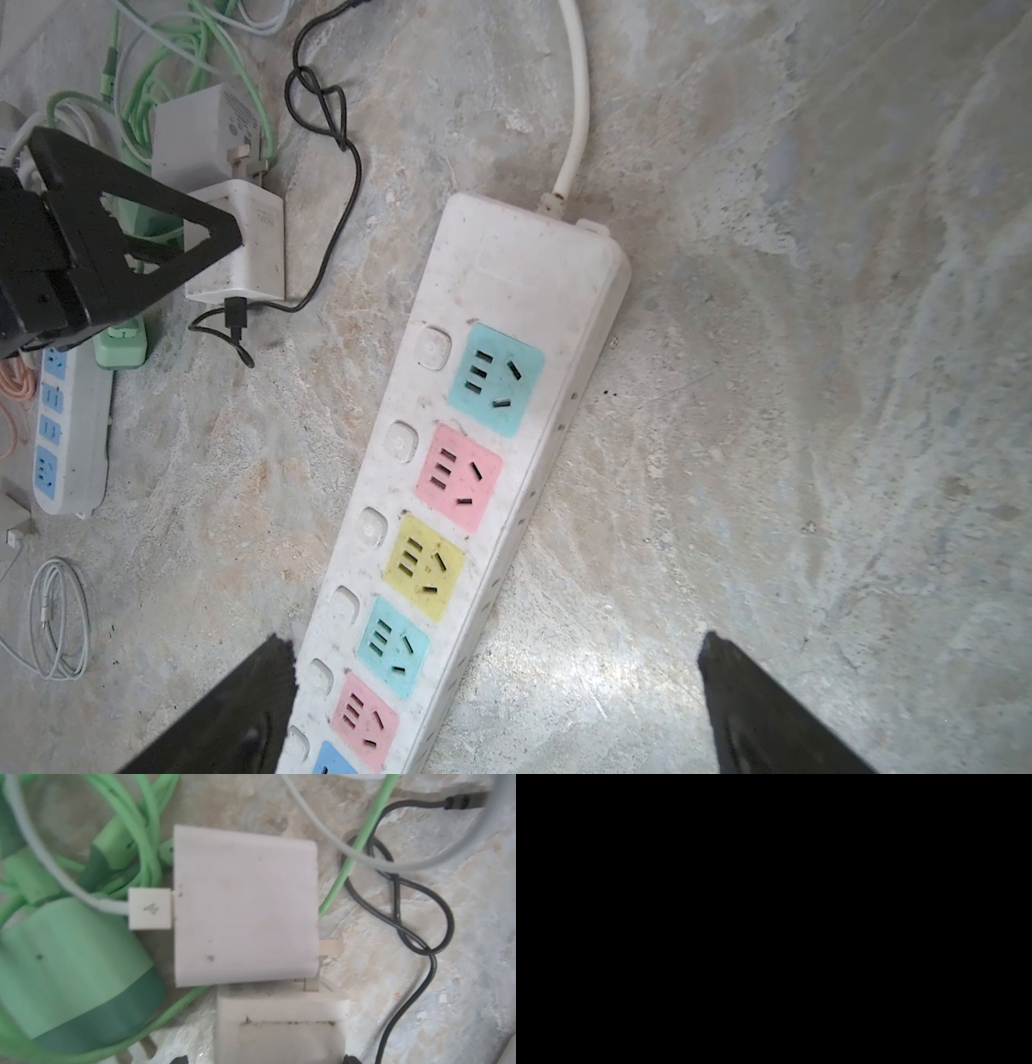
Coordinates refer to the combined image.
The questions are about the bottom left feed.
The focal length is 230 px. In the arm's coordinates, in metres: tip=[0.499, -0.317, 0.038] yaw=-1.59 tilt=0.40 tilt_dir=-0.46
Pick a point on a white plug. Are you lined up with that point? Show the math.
White plug: at (279, 1055)
Going straight down, the gripper lands at: (264, 1063)
Gap right in the image ≈ 0.002 m
Gap up in the image ≈ 0.014 m
Image right, in the arm's axes = (cos(yaw), sin(yaw)) = (cos(-1.59), sin(-1.59)) = (-0.019, -1.000)
Image up, in the arm's axes = (-sin(yaw), cos(yaw)) = (1.000, -0.019)
Move = gap right × image right + gap up × image up = 0.002 × (-0.019, -1.000) + 0.014 × (1.000, -0.019) = (0.014, -0.002) m
New position = tip + move = (0.499, -0.317) + (0.014, -0.002) = (0.513, -0.319) m
Distance to move = √(0.014² + (-0.002)²) = 0.014 m
Lined up (within 0.02 m)? 0.014 < 0.02, so yes
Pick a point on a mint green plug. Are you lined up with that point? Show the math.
Mint green plug: at (65, 966)
Going straight down, the gripper lands at: (264, 1063)
Gap right in the image ≈ -0.063 m
Gap up in the image ≈ 0.043 m
Image right, in the arm's axes = (cos(yaw), sin(yaw)) = (cos(-1.59), sin(-1.59)) = (-0.019, -1.000)
Image up, in the arm's axes = (-sin(yaw), cos(yaw)) = (1.000, -0.019)
Move = gap right × image right + gap up × image up = -0.063 × (-0.019, -1.000) + 0.043 × (1.000, -0.019) = (0.044, 0.062) m
New position = tip + move = (0.499, -0.317) + (0.044, 0.062) = (0.543, -0.255) m
Distance to move = √(0.044² + 0.062²) = 0.076 m
Lined up (within 0.02 m)? 0.076 ≥ 0.02, so no
